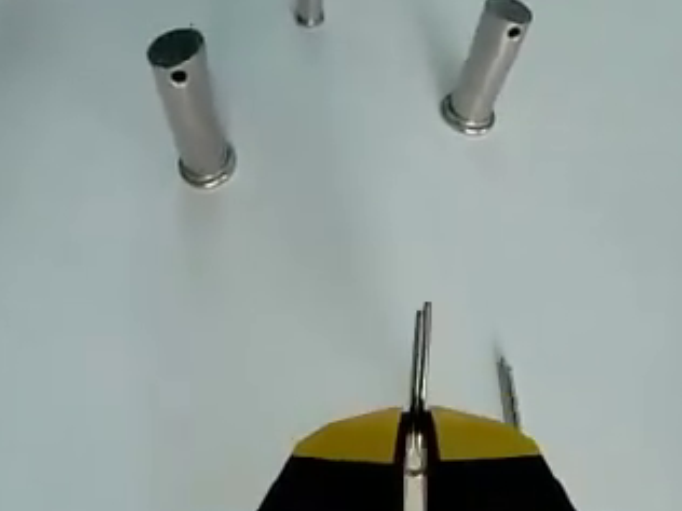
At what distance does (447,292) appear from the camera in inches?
6.83

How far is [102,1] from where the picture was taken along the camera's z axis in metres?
0.243

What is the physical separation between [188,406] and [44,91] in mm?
191

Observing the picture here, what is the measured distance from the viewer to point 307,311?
168mm

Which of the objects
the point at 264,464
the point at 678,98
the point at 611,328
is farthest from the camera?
the point at 678,98

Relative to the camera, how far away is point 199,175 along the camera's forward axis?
183 millimetres

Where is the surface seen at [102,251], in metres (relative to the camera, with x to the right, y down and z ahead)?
(-0.100, 0.000, 0.173)

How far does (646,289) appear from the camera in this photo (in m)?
0.176

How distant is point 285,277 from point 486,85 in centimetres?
11.7

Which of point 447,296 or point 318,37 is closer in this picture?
point 447,296

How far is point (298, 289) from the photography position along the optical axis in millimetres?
171

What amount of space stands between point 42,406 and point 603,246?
9.79 inches

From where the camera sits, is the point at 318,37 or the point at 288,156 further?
the point at 318,37

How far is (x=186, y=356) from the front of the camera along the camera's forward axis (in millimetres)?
158

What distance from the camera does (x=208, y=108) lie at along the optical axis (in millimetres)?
153

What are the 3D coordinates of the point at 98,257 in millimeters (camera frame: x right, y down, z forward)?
(-101, 3, 172)

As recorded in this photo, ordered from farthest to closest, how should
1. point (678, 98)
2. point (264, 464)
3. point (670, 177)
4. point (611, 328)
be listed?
point (678, 98), point (670, 177), point (611, 328), point (264, 464)

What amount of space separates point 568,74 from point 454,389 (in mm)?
196

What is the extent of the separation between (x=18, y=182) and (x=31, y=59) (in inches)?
3.88

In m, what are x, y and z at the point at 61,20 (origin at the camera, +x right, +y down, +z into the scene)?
(-0.193, -0.148, 0.234)

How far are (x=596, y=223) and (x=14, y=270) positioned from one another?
0.876 feet

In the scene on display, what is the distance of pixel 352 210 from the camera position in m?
0.186

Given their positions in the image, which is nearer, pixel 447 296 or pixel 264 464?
pixel 264 464
